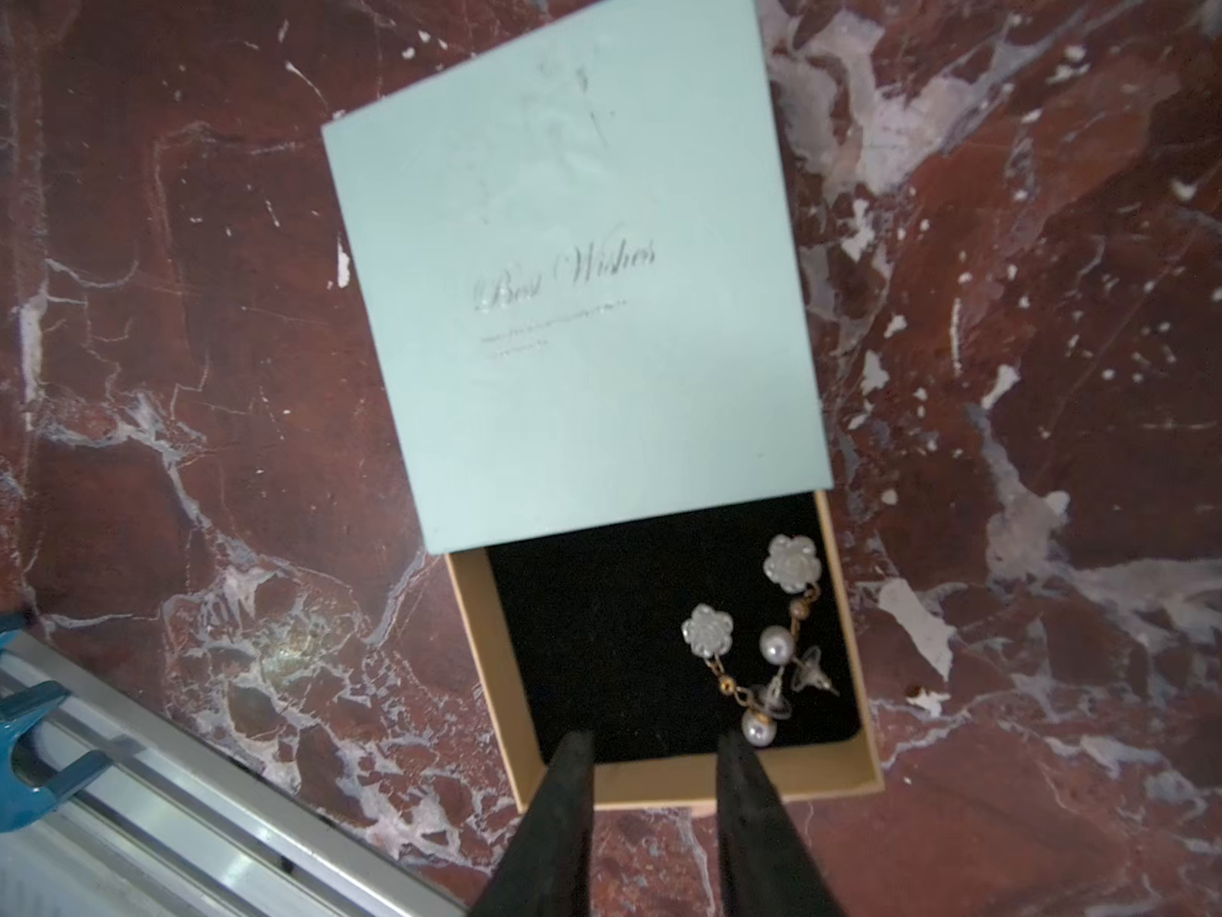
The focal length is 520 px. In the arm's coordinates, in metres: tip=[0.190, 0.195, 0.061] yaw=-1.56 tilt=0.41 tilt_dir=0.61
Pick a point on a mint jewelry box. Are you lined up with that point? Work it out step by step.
Mint jewelry box: pixel (584, 302)
Spot straight below the gripper: (686, 665)
Offset right in the image ≈ -0.019 m
Offset up in the image ≈ 0.078 m
Image right, in the arm's axes = (cos(yaw), sin(yaw)) = (cos(-1.56), sin(-1.56)) = (0.011, -1.000)
Image up, in the arm's axes = (-sin(yaw), cos(yaw)) = (1.000, 0.011)
Move = offset right × image right + offset up × image up = -0.019 × (0.011, -1.000) + 0.078 × (1.000, 0.011) = (0.078, 0.020) m
Goal = tip + move = (0.190, 0.195) + (0.078, 0.020) = (0.268, 0.215) m
Distance to move = √(0.078² + 0.020²) = 0.081 m
Lined up (within 0.02 m)? 0.081 ≥ 0.02, so no
